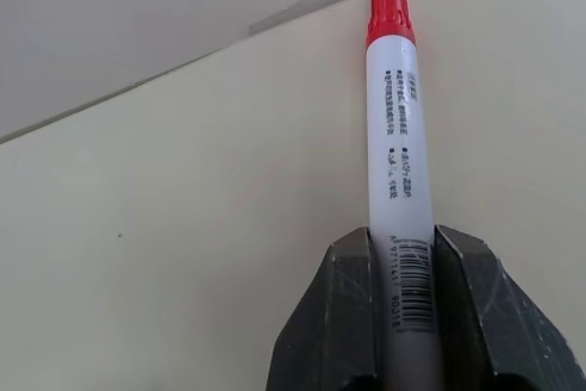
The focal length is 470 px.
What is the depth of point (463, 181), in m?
0.11
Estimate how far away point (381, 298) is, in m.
0.09
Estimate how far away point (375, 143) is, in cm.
10.9
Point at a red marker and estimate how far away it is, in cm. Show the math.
Location: (399, 208)
Edges: (369, 215), (431, 211)
Size in the image = sqrt((431 - 369)^2 + (215 - 211)^2) = 62 px
Physical size: about 1.3 cm
Depth = focal length * physical size / size in the image = 470 * 1.3 / 62 = 9.9 cm
